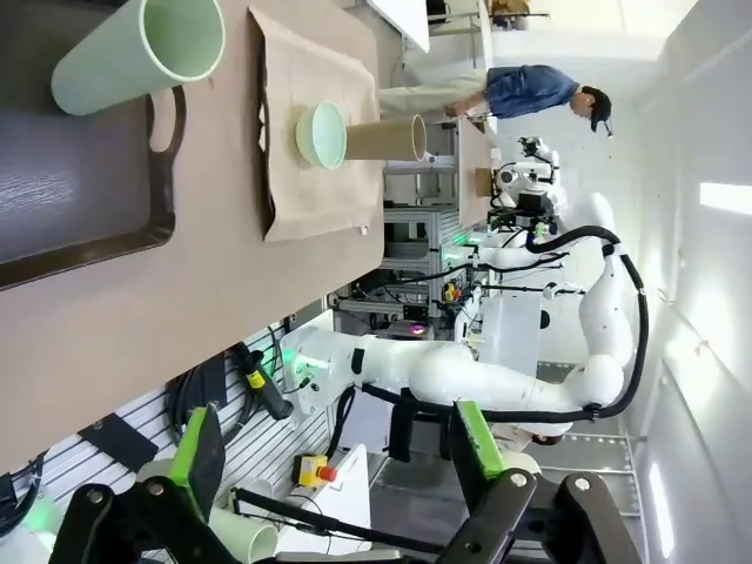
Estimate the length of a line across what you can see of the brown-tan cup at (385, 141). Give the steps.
Actual span ~ 7.2 cm
Edges: (385, 120), (385, 159)
Span in the image = 159 - 120 = 39 px
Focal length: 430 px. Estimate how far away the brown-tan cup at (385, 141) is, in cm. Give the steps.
Depth = focal length * actual span / span in the image = 430 * 7.2 / 39 = 79.4 cm
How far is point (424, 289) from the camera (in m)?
2.543
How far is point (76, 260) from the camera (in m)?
0.327
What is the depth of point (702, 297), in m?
2.683
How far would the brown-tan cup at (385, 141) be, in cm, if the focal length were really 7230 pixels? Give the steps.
Depth = focal length * actual span / span in the image = 7230 * 7.2 / 39 = 1334.8 cm
